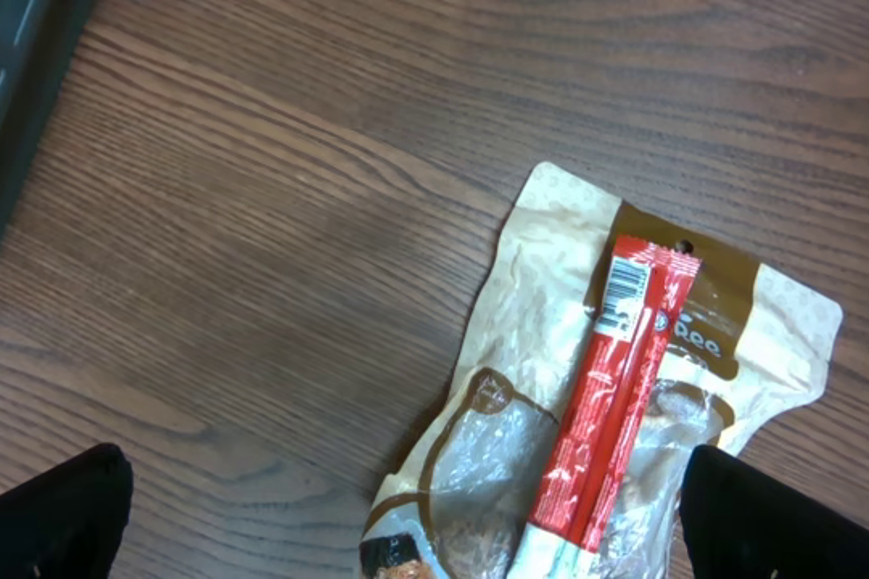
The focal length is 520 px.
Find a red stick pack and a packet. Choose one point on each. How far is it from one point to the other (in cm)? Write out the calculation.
Red stick pack: at (652, 272), depth ≈ 21.4 cm
Packet: at (742, 370), depth ≈ 22.4 cm
Gap across the image ≈ 6.1 cm
Depth gap = 22.4 - 21.4 = 1.0 cm
Distance = sqrt(gap across the image^2 + depth gap^2) = sqrt(6.1^2 + 1.0^2) = 6.2 cm
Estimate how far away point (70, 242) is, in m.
0.268
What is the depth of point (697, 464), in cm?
8.8
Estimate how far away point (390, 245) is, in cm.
25.8
